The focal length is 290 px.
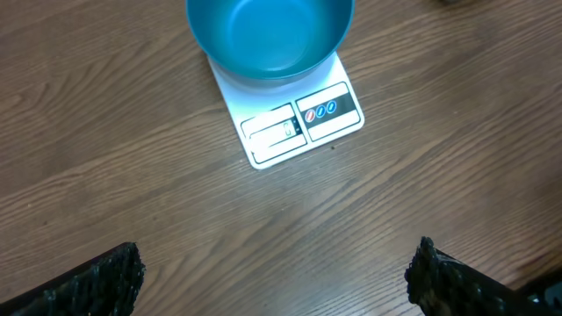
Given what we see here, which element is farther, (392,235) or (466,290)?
(392,235)

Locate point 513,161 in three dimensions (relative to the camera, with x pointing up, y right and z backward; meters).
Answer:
(-0.003, 0.298, -0.364)

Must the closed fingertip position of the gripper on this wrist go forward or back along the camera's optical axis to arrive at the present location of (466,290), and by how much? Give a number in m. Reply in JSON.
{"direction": "back", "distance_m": 0.024}

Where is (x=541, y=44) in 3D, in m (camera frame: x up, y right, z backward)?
(0.155, 0.351, -0.383)

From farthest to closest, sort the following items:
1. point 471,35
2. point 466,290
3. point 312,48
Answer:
1. point 471,35
2. point 312,48
3. point 466,290

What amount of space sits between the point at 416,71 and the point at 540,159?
0.194 metres

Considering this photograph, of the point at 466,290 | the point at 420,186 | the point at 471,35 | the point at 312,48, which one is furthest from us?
the point at 471,35

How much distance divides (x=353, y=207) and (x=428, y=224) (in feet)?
0.317

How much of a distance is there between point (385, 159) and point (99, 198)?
1.196 ft

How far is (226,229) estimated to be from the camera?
0.352 metres

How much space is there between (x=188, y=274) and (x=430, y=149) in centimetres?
34.2

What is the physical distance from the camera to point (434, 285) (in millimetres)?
87

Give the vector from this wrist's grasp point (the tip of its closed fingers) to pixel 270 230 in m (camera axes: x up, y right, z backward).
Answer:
(-0.055, -0.014, -0.257)

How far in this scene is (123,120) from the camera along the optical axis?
36.9 cm

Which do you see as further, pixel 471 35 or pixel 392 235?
pixel 471 35

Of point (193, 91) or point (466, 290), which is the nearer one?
point (466, 290)

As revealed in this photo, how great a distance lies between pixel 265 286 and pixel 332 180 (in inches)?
6.03

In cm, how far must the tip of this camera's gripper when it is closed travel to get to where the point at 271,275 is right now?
27.3

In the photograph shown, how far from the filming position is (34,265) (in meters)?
0.346

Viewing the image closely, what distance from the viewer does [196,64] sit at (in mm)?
379

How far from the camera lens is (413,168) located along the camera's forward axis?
0.363 metres

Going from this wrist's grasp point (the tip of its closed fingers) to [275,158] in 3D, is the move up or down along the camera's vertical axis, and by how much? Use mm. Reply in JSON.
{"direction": "up", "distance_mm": 34}

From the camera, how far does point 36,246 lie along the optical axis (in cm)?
34.9

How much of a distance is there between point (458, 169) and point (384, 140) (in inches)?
4.03

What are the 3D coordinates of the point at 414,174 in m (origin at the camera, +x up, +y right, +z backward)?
(-0.020, 0.168, -0.362)

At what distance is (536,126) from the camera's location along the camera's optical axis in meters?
0.369

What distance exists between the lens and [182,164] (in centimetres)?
36.2
